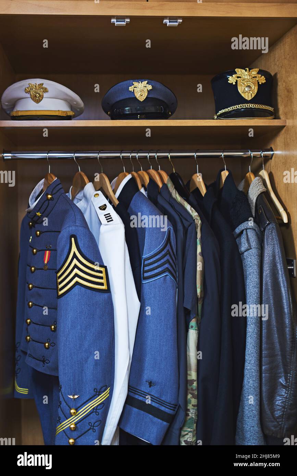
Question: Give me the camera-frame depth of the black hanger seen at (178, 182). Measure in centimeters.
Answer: 197.1 centimeters

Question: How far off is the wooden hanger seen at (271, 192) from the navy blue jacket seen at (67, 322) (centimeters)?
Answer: 77.5 centimeters

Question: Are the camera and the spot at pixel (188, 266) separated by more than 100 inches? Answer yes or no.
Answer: no

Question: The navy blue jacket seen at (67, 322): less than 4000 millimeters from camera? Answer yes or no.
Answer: yes

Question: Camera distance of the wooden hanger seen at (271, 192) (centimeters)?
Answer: 197.9 centimeters

